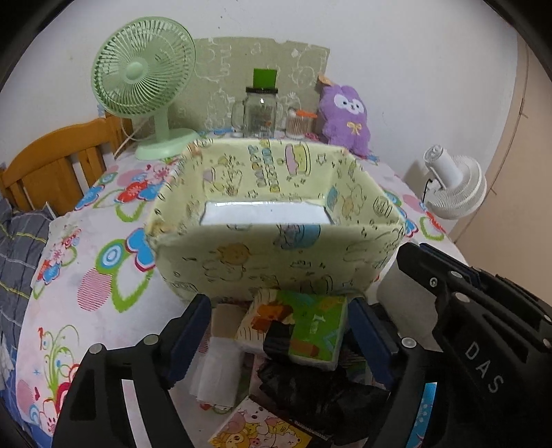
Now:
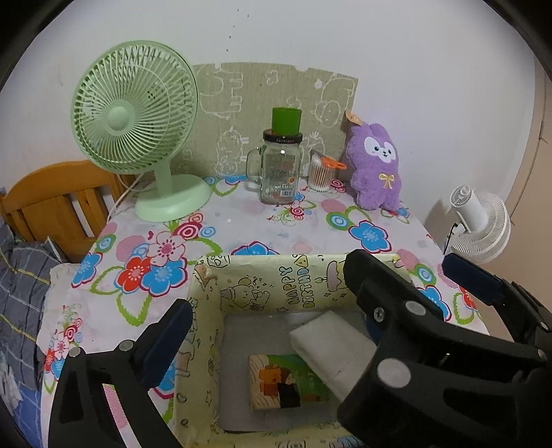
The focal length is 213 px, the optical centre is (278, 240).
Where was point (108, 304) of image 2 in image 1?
[108, 213]
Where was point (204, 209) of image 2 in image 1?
hidden
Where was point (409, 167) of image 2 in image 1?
[382, 126]
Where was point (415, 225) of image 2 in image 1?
[384, 167]
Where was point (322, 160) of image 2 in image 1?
[297, 112]
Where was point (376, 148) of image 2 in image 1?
[345, 103]
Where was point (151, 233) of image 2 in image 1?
[149, 165]
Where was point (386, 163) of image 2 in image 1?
[353, 114]
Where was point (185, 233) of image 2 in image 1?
hidden
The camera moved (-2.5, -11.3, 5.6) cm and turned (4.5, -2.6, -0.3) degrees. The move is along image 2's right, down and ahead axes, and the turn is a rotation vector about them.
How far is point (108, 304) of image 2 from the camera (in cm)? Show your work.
In image 1: (108, 213)
Lens distortion: too large to triangulate
Depth by eye ≈ 21.5 cm
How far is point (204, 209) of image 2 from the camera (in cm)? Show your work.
In image 1: hidden, so can't triangulate
Depth by eye ≈ 39.4 cm
